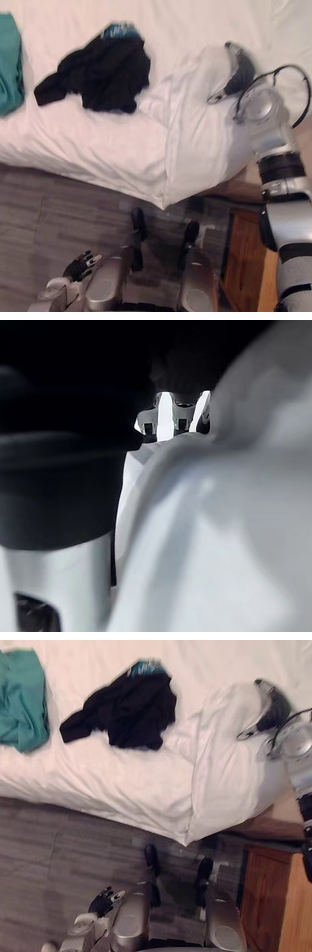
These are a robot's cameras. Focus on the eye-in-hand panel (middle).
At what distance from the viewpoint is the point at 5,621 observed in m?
0.122

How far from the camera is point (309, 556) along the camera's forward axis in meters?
0.082

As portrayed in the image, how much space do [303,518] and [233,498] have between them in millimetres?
29

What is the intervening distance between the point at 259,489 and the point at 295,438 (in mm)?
22

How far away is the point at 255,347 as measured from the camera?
6.5 cm

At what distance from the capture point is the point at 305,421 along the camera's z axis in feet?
0.196

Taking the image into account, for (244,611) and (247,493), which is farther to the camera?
(247,493)

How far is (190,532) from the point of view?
62 mm

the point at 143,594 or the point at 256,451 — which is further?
the point at 256,451

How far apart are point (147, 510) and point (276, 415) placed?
59 millimetres

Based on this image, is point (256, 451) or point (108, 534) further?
point (256, 451)

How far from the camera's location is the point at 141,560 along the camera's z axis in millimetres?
68

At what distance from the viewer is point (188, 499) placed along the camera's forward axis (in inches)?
2.57

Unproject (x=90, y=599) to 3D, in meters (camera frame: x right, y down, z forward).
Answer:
(-0.022, 0.042, 0.064)

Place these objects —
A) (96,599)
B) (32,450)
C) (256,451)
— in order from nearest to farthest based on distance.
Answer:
1. (32,450)
2. (96,599)
3. (256,451)

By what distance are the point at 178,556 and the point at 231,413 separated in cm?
7.7

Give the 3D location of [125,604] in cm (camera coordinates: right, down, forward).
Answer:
(-1.0, 4.4, 6.5)

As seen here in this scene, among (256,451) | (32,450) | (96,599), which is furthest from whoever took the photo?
(256,451)

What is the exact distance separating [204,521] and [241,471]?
0.099ft

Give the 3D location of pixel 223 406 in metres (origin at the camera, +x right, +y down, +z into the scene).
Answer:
(0.035, -0.036, 0.103)

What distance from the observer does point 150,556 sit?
0.069 metres

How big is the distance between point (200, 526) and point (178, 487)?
15 mm

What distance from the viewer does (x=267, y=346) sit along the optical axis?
63 mm
